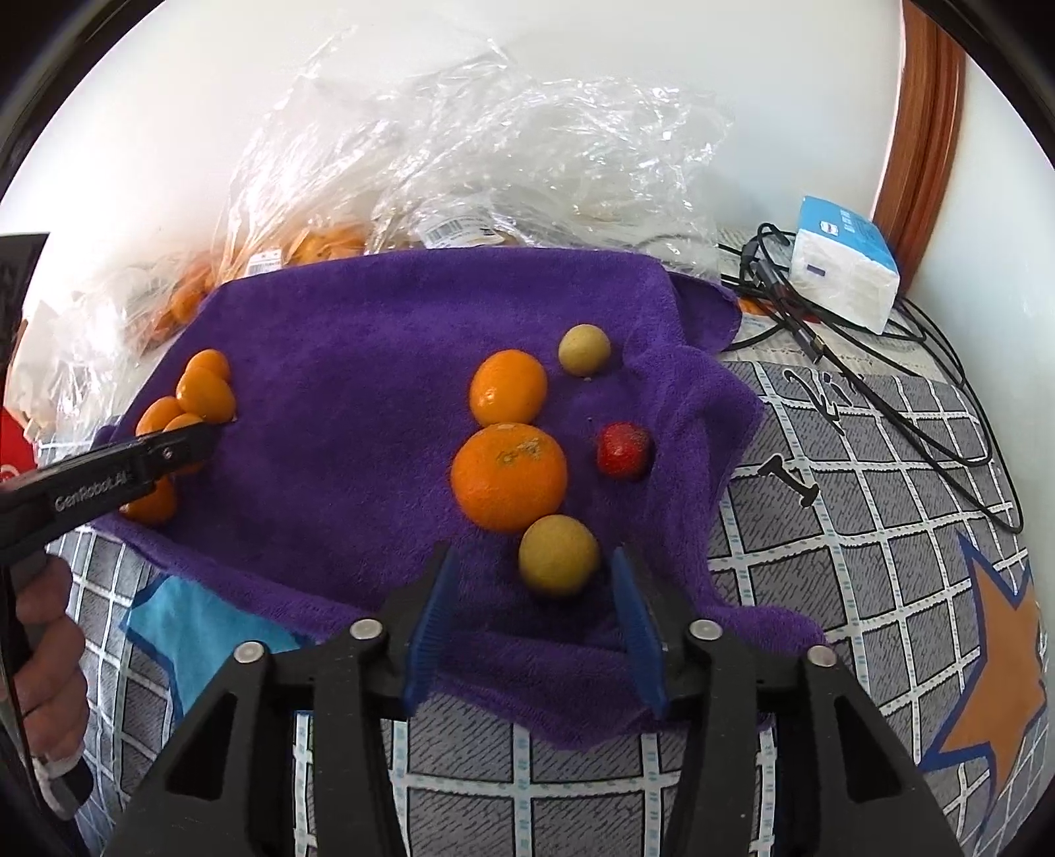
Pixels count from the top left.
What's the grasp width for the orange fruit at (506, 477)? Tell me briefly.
About 4 cm.
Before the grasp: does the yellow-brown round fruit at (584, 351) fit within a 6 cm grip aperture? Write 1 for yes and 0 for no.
1
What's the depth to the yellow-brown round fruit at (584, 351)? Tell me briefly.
Estimated at 18 cm.
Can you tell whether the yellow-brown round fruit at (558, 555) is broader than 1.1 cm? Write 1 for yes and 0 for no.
1
